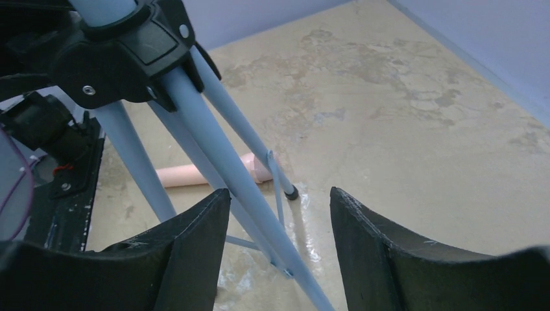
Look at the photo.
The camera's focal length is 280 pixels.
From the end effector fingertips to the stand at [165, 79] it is 9.0 centimetres.
